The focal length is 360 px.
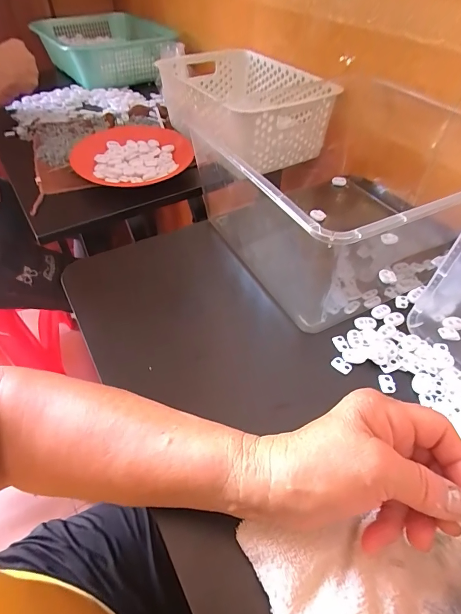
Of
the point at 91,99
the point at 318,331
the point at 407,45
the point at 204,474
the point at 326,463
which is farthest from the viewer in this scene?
the point at 91,99

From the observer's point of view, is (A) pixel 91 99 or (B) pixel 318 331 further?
(A) pixel 91 99

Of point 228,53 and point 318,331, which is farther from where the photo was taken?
point 228,53

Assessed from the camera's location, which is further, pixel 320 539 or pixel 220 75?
pixel 220 75

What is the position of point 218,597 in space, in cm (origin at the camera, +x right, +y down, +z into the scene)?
(-0.8, 18.9, 23.7)

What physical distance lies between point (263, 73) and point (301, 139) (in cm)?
24.4

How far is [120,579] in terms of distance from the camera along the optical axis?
0.377 meters

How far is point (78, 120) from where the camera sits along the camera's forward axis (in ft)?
2.427

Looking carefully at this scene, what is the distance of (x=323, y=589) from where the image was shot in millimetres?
221

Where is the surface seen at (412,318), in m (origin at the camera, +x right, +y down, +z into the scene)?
(0.185, 0.012, 0.371)

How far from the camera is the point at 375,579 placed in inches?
8.76

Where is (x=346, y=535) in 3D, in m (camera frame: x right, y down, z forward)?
(0.077, 0.152, 0.243)

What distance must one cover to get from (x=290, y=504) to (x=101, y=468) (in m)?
0.123

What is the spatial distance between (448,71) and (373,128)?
0.118 m

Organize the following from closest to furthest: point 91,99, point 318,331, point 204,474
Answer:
point 204,474
point 318,331
point 91,99

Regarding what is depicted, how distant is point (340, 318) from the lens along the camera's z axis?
39.1 cm

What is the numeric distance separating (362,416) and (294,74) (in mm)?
666

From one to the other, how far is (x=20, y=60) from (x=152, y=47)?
36.4 cm

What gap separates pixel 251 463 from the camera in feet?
0.698

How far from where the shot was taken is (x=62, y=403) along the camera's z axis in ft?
0.879

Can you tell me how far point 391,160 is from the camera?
57.5 centimetres

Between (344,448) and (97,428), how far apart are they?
6.35 inches

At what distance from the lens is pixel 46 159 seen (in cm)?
61.5
